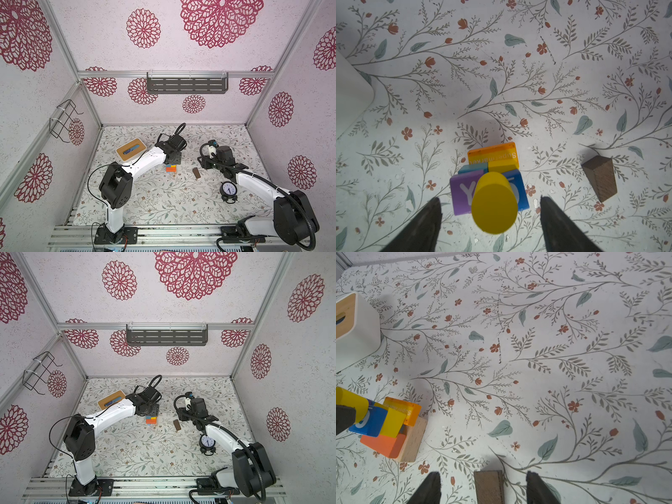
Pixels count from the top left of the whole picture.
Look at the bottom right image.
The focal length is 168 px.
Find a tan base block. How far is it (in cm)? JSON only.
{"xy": [413, 441], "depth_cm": 24.0}
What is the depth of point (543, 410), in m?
0.221
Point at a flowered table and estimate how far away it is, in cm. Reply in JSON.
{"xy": [583, 370], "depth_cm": 22.6}
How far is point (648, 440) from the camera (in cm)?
18.0
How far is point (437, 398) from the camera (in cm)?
27.6
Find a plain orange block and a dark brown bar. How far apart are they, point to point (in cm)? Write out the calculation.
Plain orange block: pixel (383, 445), depth ≈ 21.8 cm
Dark brown bar: pixel (489, 502), depth ≈ 18.9 cm
Gap in the image plane ≈ 14.6 cm
Depth gap = 21.8 − 18.9 = 2.9 cm
Distance = √(gap in the image plane² + depth gap²) = √(14.6² + 2.9²) = 14.9 cm
